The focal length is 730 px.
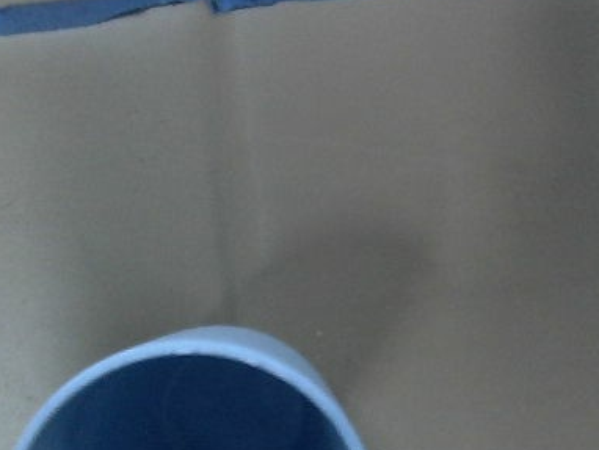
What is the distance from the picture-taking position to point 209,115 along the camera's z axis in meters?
0.249

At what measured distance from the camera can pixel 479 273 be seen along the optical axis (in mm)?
249

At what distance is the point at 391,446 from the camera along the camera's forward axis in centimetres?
24.9

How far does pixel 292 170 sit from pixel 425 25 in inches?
2.63

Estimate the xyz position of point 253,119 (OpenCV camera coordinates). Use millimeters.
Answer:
(-16, -36, 249)

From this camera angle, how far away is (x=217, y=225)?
0.249m

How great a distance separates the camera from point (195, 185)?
249 millimetres

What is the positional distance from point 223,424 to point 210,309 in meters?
0.039

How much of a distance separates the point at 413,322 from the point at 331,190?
54 mm

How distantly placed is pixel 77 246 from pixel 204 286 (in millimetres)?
45

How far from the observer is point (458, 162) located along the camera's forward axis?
9.82 inches

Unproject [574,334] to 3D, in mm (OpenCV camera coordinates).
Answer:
(96, 38, 249)

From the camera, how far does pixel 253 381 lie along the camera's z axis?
24.6 centimetres

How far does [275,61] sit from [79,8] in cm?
6.8

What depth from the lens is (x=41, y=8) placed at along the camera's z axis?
0.248m

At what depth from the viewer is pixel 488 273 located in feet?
0.818

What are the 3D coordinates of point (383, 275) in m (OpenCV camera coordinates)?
(0.029, 0.017, 0.249)

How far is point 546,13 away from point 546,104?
0.031 m
